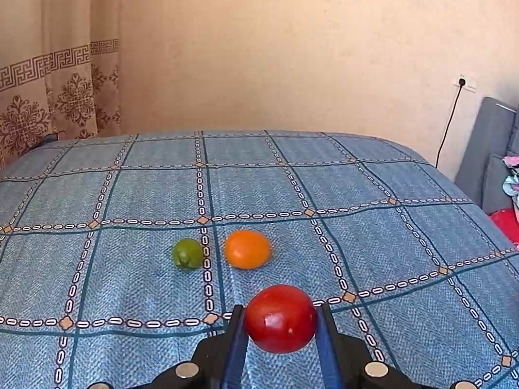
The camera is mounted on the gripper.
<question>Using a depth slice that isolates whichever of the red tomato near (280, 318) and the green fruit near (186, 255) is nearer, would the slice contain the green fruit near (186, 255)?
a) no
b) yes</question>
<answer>a</answer>
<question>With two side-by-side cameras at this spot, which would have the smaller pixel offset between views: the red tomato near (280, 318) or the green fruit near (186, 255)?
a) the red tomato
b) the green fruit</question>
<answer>b</answer>
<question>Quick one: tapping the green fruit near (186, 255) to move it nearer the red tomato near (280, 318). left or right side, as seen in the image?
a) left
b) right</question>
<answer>a</answer>
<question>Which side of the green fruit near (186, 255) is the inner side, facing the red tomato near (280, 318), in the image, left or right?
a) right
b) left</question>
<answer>a</answer>
